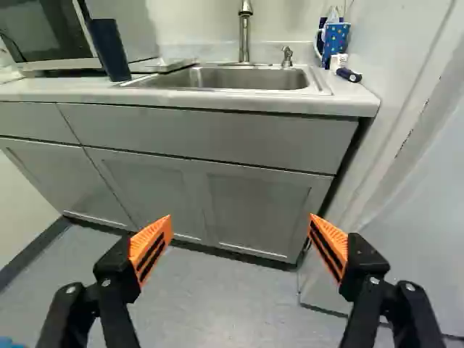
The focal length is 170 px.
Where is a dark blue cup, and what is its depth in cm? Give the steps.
Location: (109, 51)
Opposite edges: (97, 53), (123, 45)
Span in pixels = √((123 − 97)² + (53 − 45)²) = 27 px
Physical span ≈ 8.3 cm
Distance from the camera = focal length × physical span ÷ span in pixels = 170 × 8.3 ÷ 27 = 52.3 cm
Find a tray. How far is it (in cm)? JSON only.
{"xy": [163, 65], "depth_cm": 69.1}
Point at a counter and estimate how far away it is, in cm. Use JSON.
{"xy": [77, 89], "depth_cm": 53.6}
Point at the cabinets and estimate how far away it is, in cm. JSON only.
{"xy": [151, 184], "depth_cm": 72.2}
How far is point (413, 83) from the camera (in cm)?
27.9
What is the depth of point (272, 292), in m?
0.834
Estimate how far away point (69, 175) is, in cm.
82.0
